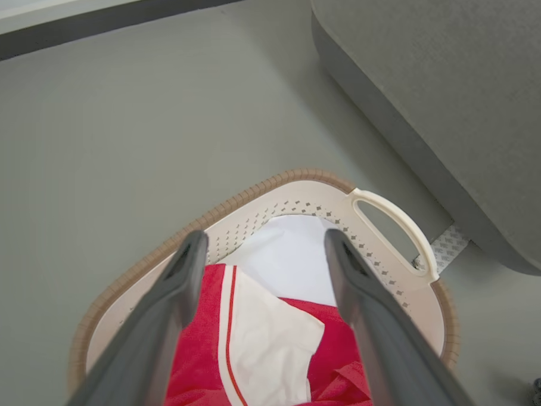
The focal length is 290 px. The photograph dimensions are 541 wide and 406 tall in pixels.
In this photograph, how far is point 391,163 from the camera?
522mm

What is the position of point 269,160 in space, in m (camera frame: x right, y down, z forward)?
(-0.002, -0.069, 0.472)

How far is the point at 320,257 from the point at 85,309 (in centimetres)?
28.9

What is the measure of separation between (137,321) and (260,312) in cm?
25.0

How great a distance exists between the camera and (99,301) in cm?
21.0

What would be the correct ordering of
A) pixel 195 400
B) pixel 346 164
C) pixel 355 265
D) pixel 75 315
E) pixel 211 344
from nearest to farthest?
pixel 355 265
pixel 195 400
pixel 211 344
pixel 75 315
pixel 346 164

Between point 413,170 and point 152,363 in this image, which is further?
point 413,170

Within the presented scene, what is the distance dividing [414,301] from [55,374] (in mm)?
394

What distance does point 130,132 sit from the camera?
0.438 metres

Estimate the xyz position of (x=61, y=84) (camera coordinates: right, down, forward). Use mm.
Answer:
(-332, -189, 444)

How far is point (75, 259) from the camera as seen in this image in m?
0.346

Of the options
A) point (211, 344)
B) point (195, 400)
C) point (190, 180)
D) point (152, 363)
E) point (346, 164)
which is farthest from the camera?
point (346, 164)

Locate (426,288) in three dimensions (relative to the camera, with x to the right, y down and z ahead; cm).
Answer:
(15.2, 8.4, 28.1)

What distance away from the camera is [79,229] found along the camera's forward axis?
0.362 meters

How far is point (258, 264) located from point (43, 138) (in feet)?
1.179

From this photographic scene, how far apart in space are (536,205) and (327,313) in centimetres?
26.9

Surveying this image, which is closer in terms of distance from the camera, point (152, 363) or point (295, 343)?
point (152, 363)

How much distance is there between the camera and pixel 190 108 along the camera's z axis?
1.578 ft

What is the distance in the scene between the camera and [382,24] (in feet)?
1.267

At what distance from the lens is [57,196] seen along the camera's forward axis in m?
0.373

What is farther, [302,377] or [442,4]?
[442,4]

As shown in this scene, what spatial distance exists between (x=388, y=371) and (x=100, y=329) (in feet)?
0.716

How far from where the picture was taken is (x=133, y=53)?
50.3 centimetres
